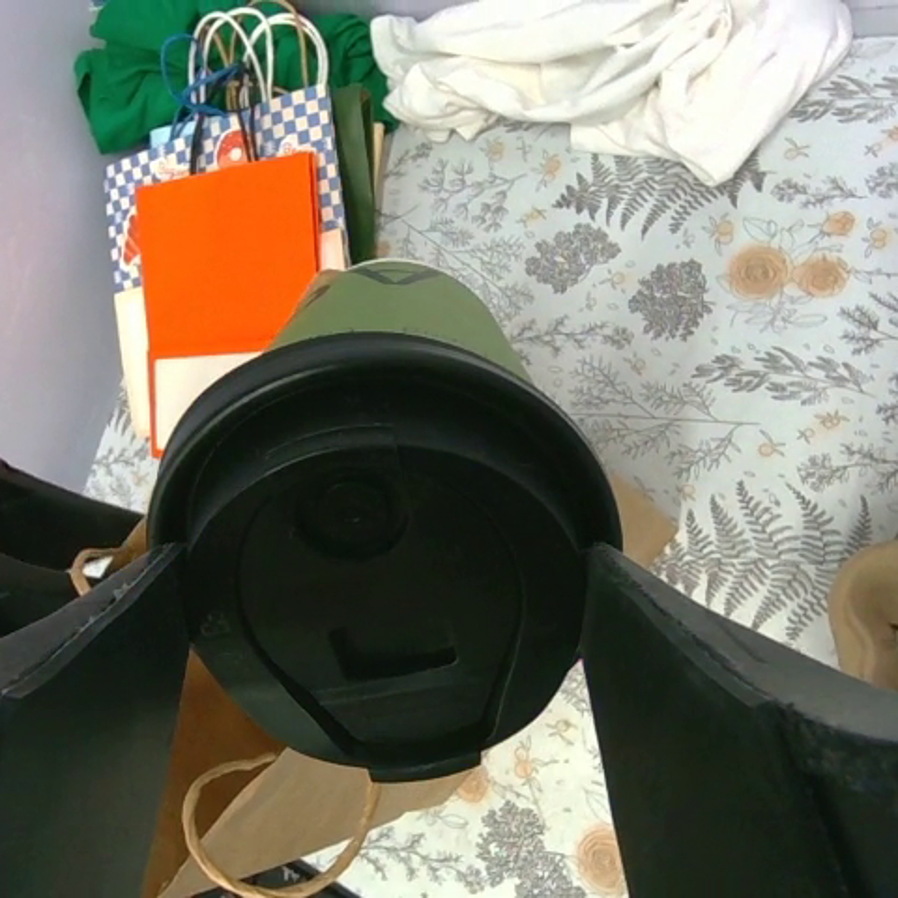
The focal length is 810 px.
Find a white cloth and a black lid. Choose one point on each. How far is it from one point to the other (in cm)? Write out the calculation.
White cloth: pixel (676, 79), depth: about 56.7 cm
Black lid: pixel (384, 496), depth: about 13.0 cm
Offset across the image: about 34.1 cm
Depth offset = 56.7 - 13.0 = 43.7 cm
Straight-line distance = sqrt(offset across the image^2 + depth offset^2) = sqrt(34.1^2 + 43.7^2) = 55.4 cm
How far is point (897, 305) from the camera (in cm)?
51.6
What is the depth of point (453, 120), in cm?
69.4
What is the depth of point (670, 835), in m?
0.098
